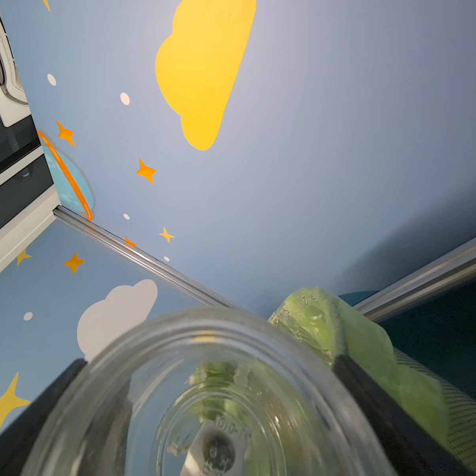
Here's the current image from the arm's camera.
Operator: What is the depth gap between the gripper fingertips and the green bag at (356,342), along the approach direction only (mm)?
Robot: Looks like 90 mm.
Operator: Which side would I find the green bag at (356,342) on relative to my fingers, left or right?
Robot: Pretty sure it's right.
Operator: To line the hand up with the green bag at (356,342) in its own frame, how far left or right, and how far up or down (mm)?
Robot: Move 122 mm right and 86 mm down.
